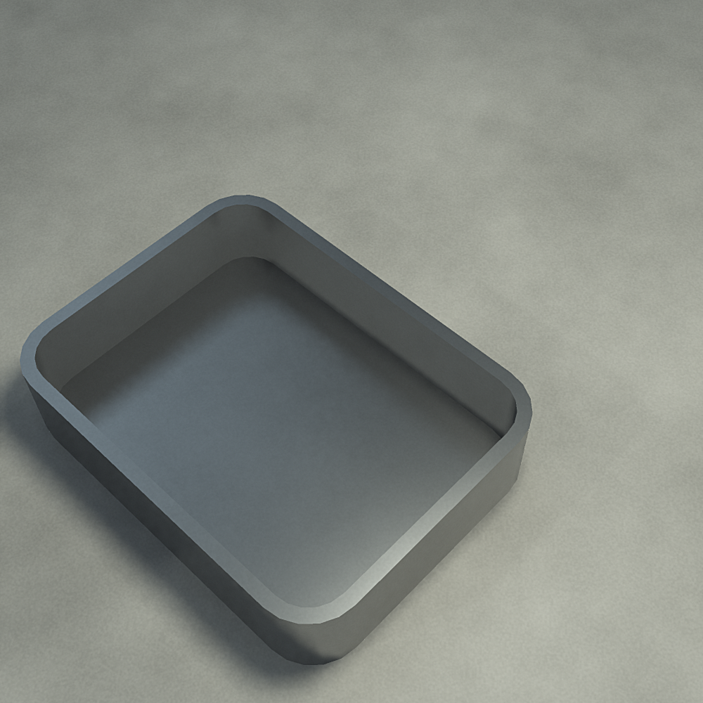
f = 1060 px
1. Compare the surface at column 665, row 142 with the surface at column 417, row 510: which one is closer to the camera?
the surface at column 417, row 510
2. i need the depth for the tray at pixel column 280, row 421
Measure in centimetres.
30.8 cm
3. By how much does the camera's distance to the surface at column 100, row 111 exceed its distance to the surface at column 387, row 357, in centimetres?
7.1 cm
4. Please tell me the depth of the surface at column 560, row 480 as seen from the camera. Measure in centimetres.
29.9 cm
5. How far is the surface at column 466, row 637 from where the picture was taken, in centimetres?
27.3 cm
